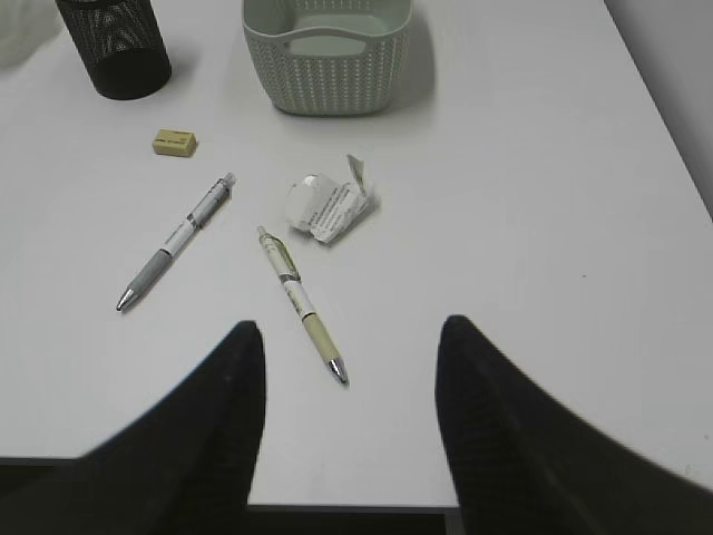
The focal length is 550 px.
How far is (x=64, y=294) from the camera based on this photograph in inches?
15.85

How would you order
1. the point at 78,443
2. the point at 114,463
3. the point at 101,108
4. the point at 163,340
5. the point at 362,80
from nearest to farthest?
the point at 114,463 → the point at 78,443 → the point at 163,340 → the point at 362,80 → the point at 101,108

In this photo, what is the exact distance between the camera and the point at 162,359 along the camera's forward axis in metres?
0.37

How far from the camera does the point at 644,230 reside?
1.405 ft

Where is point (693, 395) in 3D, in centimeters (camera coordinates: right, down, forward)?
(21.1, 9.4, 34.8)

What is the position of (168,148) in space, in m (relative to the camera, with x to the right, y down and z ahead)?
(-0.169, -0.087, 0.487)

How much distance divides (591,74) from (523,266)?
25.6cm

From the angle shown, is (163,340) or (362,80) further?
(362,80)

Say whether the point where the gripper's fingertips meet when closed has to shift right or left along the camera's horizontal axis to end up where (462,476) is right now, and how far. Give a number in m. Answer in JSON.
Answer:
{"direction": "right", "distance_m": 0.021}

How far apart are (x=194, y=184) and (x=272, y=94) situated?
114 millimetres

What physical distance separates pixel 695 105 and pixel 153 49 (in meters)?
0.51

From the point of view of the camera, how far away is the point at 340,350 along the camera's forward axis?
14.57 inches

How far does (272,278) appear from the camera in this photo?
40.7cm

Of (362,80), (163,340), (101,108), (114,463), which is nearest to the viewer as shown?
(114,463)

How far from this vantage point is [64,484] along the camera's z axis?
64 mm

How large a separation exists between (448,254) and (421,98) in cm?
19.0

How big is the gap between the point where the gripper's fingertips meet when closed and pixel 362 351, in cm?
25.2

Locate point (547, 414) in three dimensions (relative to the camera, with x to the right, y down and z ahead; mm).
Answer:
(28, 25, 81)

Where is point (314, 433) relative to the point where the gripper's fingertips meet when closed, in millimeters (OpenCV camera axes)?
(-26, 89, 216)

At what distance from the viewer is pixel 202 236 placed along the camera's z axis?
0.43 m

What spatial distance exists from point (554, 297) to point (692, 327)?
3.61 inches

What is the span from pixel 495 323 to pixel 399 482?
125mm

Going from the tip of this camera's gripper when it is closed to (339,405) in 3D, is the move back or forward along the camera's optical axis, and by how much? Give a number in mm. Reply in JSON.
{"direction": "forward", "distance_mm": 226}

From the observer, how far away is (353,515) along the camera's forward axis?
318mm

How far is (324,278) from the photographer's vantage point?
406mm

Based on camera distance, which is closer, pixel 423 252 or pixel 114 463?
pixel 114 463

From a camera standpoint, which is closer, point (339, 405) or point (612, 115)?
point (339, 405)
